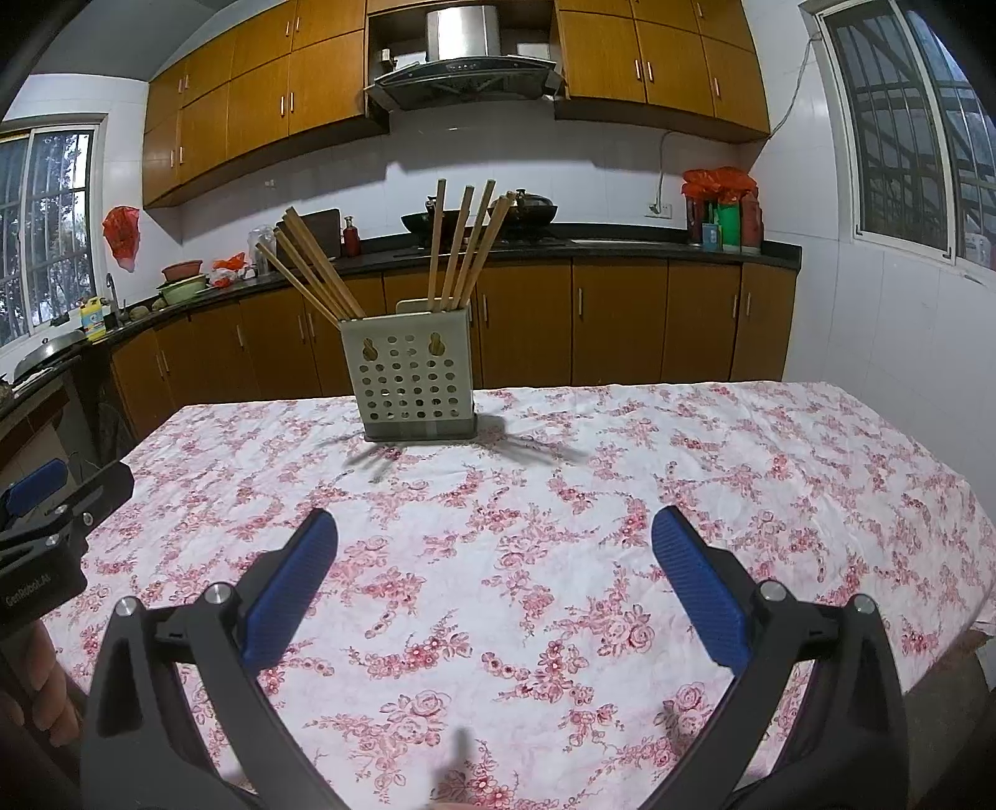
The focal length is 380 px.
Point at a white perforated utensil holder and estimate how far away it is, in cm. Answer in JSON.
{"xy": [409, 361], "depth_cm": 38.2}
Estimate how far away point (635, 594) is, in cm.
22.4
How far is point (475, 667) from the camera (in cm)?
18.6
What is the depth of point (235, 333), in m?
1.540
